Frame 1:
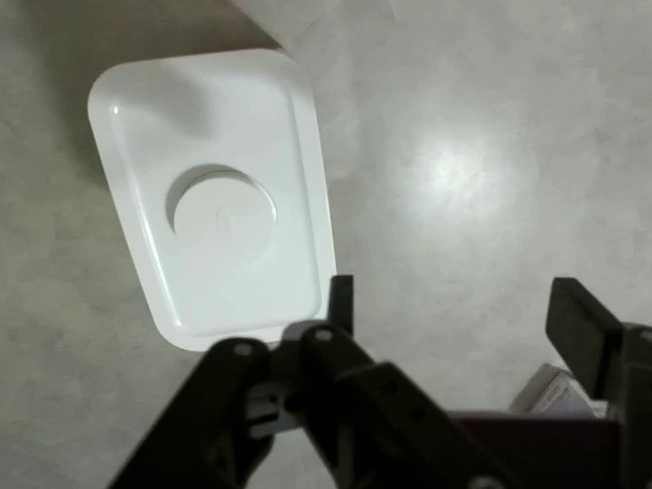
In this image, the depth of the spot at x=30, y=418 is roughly 52.1 centimetres.
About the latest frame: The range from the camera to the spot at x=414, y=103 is 40.3 centimetres.
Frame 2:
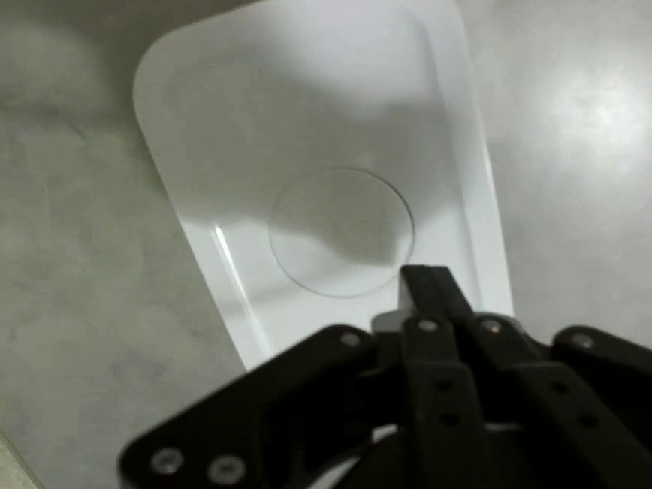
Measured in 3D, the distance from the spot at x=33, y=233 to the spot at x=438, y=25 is 34.6 centimetres.
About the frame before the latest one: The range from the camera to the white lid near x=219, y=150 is 24.3 centimetres.
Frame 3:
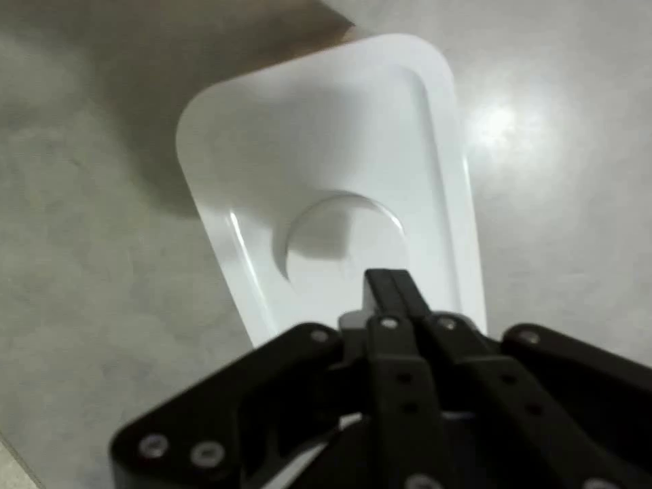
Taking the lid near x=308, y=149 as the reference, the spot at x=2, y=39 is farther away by 13.1 centimetres.
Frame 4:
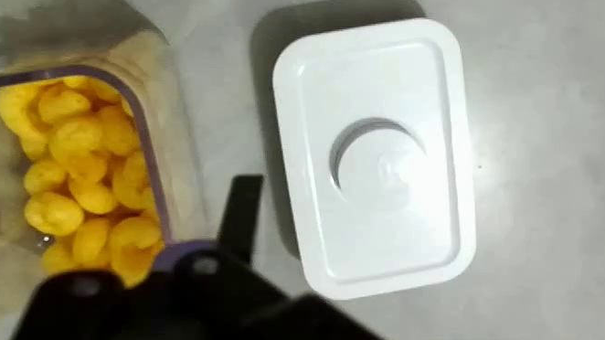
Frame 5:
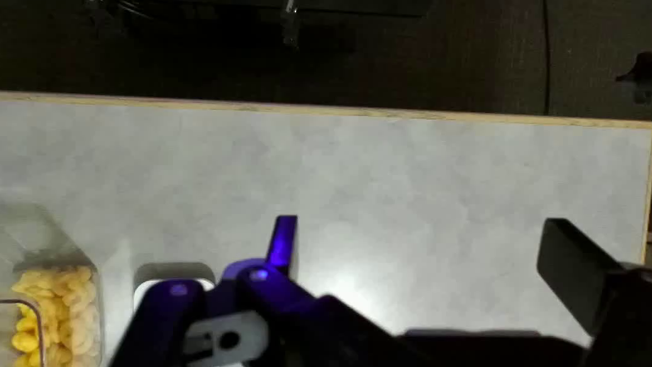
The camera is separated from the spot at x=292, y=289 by 10.9 centimetres.
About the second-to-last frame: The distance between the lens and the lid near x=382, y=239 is 42.9 centimetres.
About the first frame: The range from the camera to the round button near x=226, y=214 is 25.2 centimetres.
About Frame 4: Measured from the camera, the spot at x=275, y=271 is 43.3 centimetres away.
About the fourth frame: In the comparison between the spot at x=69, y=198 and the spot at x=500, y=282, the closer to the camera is the spot at x=69, y=198.
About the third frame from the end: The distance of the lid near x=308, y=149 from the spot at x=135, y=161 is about 22.0 centimetres.
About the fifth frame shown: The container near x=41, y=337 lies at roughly 53.0 centimetres from the camera.
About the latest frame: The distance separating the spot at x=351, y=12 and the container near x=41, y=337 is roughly 55.7 centimetres.
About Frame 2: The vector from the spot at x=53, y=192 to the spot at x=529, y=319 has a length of 34.4 centimetres.
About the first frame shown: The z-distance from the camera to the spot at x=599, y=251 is 47.2 centimetres.
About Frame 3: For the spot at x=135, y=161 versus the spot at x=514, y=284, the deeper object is the spot at x=514, y=284.
